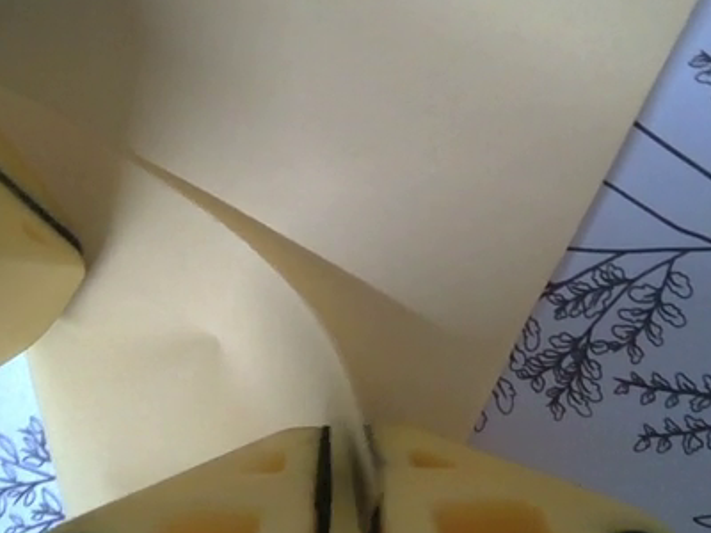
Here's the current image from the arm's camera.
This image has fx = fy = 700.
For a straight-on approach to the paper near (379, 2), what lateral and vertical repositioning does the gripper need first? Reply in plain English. Just 0.4 centimetres right and 5.6 centimetres up.
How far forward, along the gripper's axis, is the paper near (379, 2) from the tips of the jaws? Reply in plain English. Looks like 2.4 centimetres.
